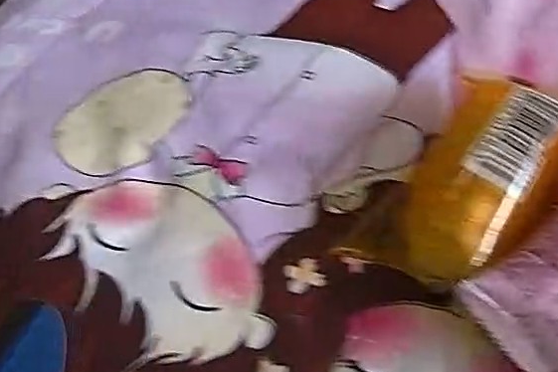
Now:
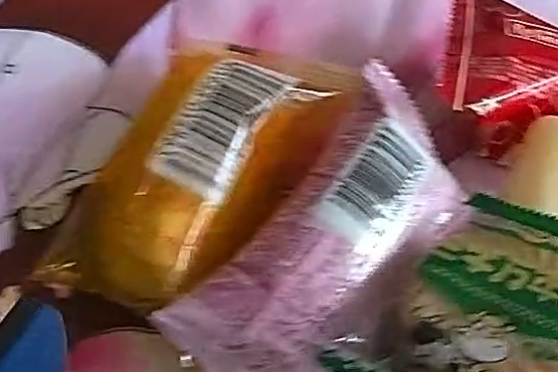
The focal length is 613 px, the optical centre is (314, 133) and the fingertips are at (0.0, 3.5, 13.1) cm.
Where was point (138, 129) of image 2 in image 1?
[436, 137]
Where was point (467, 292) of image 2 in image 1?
out of view
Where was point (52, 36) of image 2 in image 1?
[346, 51]
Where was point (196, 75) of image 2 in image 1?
[497, 97]
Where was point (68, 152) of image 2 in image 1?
[363, 151]
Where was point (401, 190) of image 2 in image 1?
out of view
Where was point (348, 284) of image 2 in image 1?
out of view
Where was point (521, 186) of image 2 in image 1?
out of view
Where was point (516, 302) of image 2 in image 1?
out of view
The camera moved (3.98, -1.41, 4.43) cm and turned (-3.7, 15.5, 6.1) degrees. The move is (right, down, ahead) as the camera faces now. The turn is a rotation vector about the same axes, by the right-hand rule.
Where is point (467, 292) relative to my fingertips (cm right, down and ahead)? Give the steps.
Same point in image 1: out of view, so can't triangulate
Depth: about 14.4 cm
Right of the camera: about 3.8 cm
Down from the camera: about 3.9 cm
From the fingertips = (right, down, depth) - fingertips = (3.8, 3.9, 14.4) - (0.0, 3.5, 13.1) = (3.8, 0.4, 1.3) cm
If I closed now, would that point be between the fingertips? maybe
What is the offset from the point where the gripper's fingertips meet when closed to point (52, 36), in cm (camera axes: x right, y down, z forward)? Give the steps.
Same point in image 1: (346, 51)
Lens distortion: too large to triangulate
Depth: about 23.1 cm
Right of the camera: about -10.7 cm
Down from the camera: about -3.9 cm
From the fingertips = (right, down, depth) - fingertips = (-10.7, -3.9, 23.1) - (0.0, 3.5, 13.1) = (-10.7, -7.4, 10.0) cm
If I closed now, would that point be between the fingertips? no
